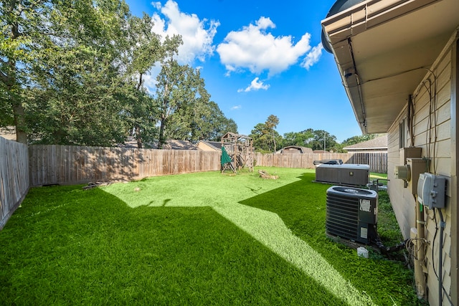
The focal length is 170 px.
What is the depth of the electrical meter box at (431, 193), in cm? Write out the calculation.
Edge pixels: (431, 173), (431, 208)
Real span ≈ 26.3 cm
Span in pixels = 208 - 173 = 35 px
Depth = focal length · real span / span in pixels = 170 · 26.3 / 35 = 127.7 cm
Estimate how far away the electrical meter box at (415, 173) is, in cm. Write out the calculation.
Edge pixels: (414, 158), (415, 195)
Real span ≈ 37.6 cm
Span in pixels = √((415 - 414)² + (195 - 158)²) = 37 px
Depth = focal length · real span / span in pixels = 170 · 37.6 / 37 = 172.8 cm
